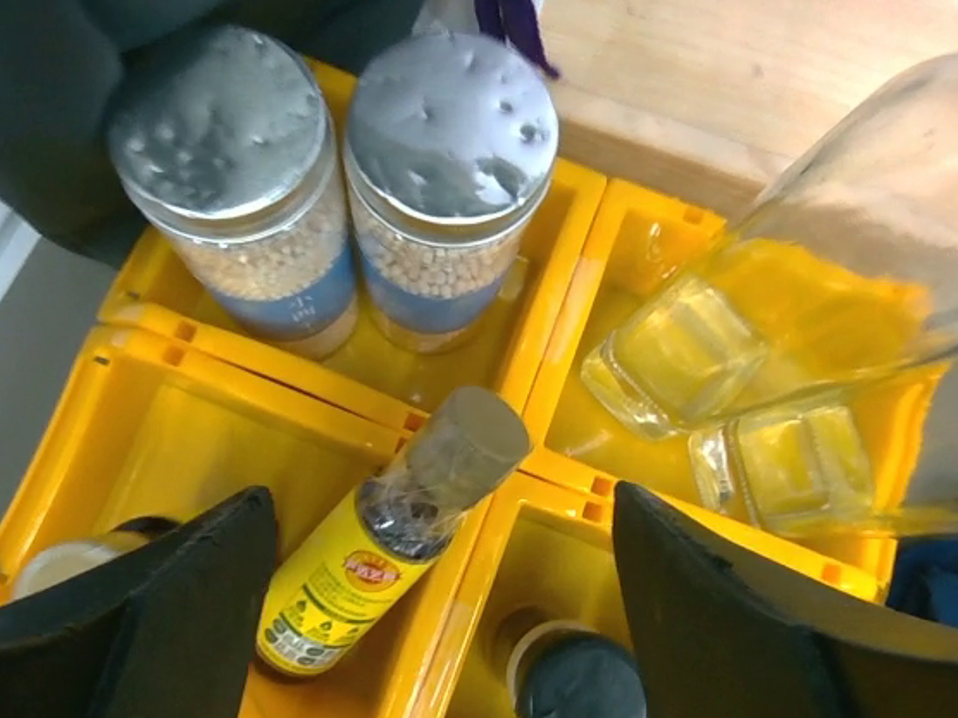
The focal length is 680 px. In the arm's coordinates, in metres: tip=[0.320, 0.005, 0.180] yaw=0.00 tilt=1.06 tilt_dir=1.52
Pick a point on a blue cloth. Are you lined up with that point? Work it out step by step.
Blue cloth: at (934, 586)
Where the gripper would land if it went straight down: (425, 511)
Gap right in the picture ≈ 0.226 m
Gap up in the picture ≈ -0.027 m
Picture right, in the arm's axes = (cos(yaw), sin(yaw)) = (cos(0.00), sin(0.00)) = (1.000, 0.000)
Picture up, in the arm's axes = (-sin(yaw), cos(yaw)) = (0.000, 1.000)
Move = gap right × picture right + gap up × picture up = 0.226 × (1.000, 0.000) + (-0.027) × (0.000, 1.000) = (0.226, -0.027) m
New position = tip + move = (0.320, 0.005) + (0.226, -0.027) = (0.546, -0.022) m
Distance to move = √(0.226² + (-0.027)²) = 0.228 m
Lined up (within 0.02 m)? 0.228 ≥ 0.02, so no
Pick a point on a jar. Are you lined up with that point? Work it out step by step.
Jar: at (452, 121)
Where the gripper would land if it went straight down: (425, 511)
Gap right in the picture ≈ 0.004 m
Gap up in the picture ≈ 0.099 m
Picture right, in the arm's axes = (cos(yaw), sin(yaw)) = (cos(0.00), sin(0.00)) = (1.000, 0.000)
Picture up, in the arm's axes = (-sin(yaw), cos(yaw)) = (0.000, 1.000)
Move = gap right × picture right + gap up × picture up = 0.004 × (1.000, 0.000) + 0.099 × (0.000, 1.000) = (0.004, 0.099) m
New position = tip + move = (0.320, 0.005) + (0.004, 0.099) = (0.324, 0.104) m
Distance to move = √(0.004² + 0.099²) = 0.099 m
Lined up (within 0.02 m)? 0.099 ≥ 0.02, so no
